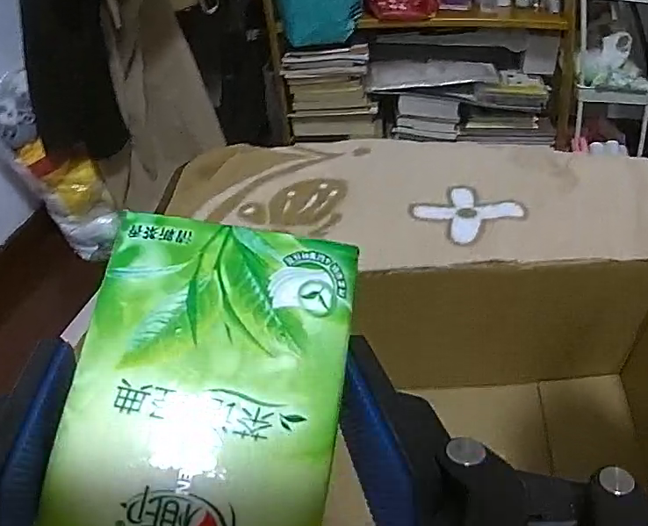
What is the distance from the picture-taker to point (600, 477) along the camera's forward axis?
0.07 metres

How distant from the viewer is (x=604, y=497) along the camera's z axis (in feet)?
0.23

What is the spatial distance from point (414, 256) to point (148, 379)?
1.257ft

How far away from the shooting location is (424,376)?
343 mm

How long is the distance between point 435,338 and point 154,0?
954 millimetres

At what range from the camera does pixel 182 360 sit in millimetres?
93

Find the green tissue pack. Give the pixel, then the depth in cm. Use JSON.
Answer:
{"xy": [204, 408], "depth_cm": 9.0}

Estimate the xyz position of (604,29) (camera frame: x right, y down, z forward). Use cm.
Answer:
(68.8, -50.6, 106.4)

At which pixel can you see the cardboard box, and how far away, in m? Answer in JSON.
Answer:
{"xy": [640, 338], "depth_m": 0.315}

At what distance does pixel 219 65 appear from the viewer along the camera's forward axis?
3.818ft

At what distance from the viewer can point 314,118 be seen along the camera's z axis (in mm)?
1191

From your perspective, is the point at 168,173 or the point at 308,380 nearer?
the point at 308,380

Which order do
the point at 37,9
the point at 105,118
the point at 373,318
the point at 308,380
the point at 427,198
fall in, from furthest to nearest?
the point at 105,118, the point at 37,9, the point at 427,198, the point at 373,318, the point at 308,380

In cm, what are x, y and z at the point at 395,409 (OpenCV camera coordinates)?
(1.3, 2.5, 9.2)

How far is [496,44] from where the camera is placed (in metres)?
1.13

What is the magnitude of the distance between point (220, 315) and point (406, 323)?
0.22 m

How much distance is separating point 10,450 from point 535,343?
310mm

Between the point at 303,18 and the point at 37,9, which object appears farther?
the point at 303,18

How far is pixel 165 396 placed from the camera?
0.09m
